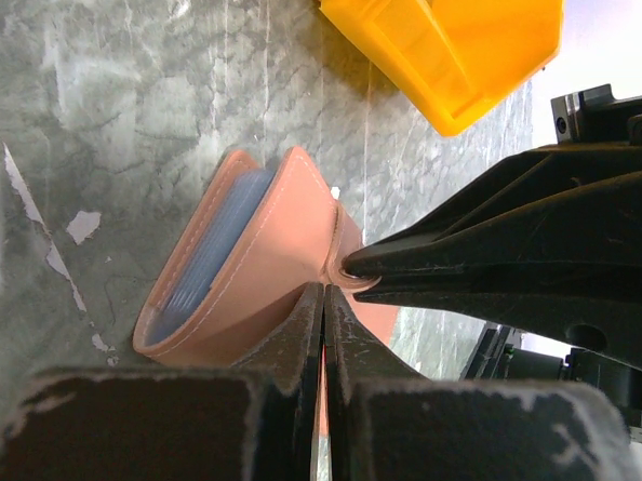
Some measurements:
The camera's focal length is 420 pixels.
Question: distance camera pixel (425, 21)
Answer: About 16.0 cm from the camera.

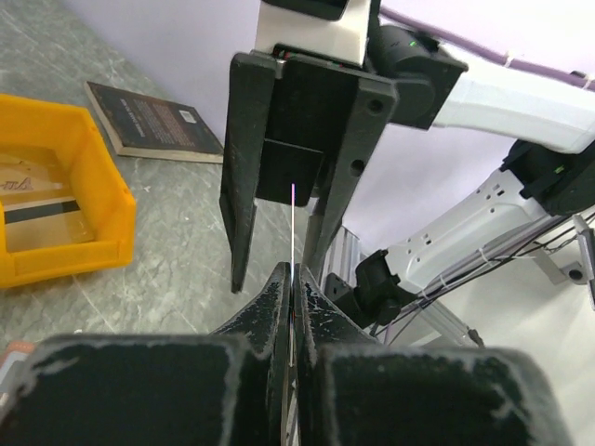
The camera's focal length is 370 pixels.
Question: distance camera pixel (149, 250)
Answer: About 44.3 cm from the camera.

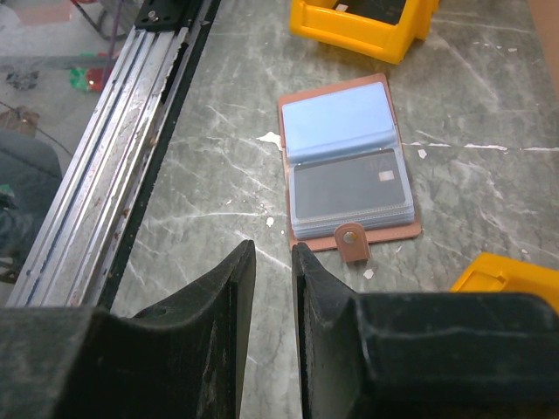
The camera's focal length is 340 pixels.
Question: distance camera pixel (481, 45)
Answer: About 31.2 cm from the camera.

